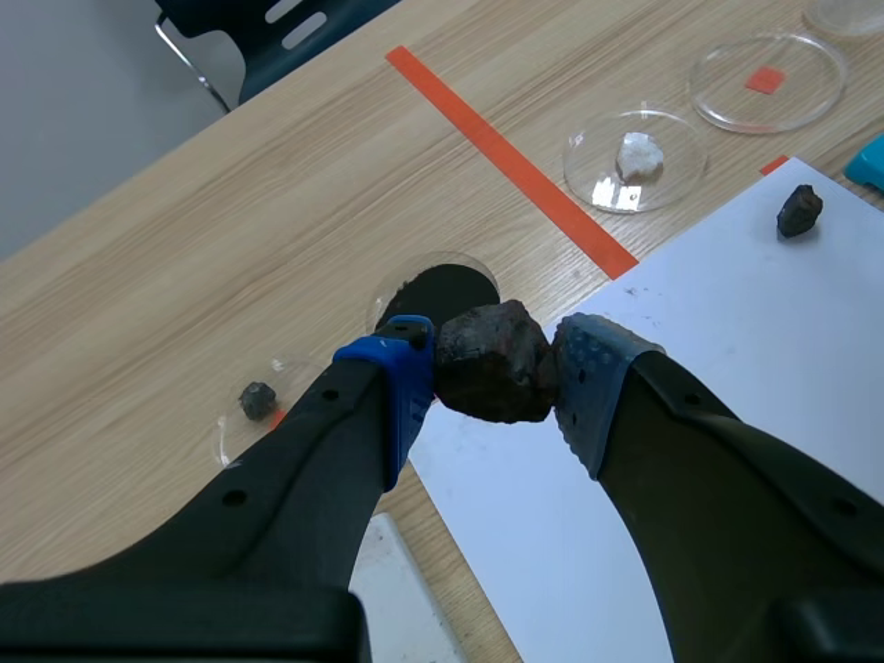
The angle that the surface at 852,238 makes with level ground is 0°.
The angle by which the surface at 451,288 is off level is 1°.
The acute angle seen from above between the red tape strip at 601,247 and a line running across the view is 60°.
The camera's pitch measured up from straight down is 33°.
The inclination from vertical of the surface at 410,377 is 3°.
